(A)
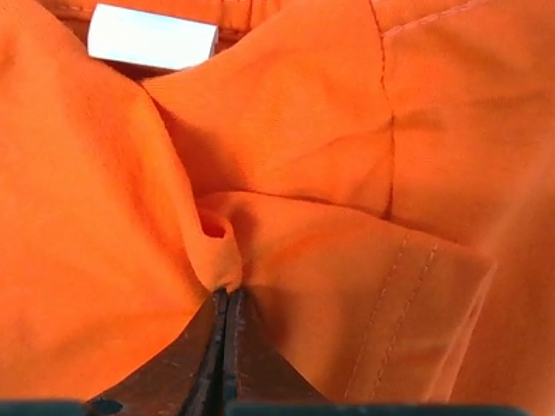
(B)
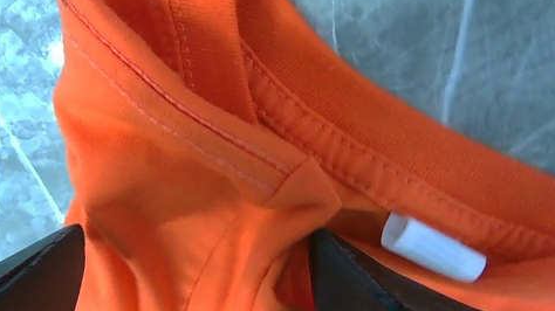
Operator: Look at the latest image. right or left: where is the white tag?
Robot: right
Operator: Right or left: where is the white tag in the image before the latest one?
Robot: left
